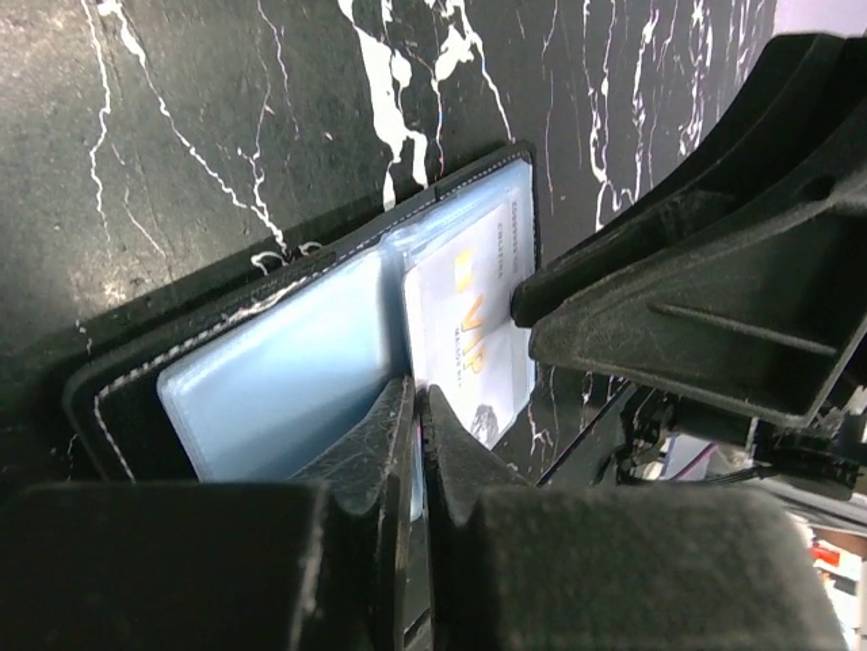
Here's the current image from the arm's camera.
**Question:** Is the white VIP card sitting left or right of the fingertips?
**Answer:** Right, I think.

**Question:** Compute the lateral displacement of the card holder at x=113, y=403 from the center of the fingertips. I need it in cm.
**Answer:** Probably 5.3cm to the left.

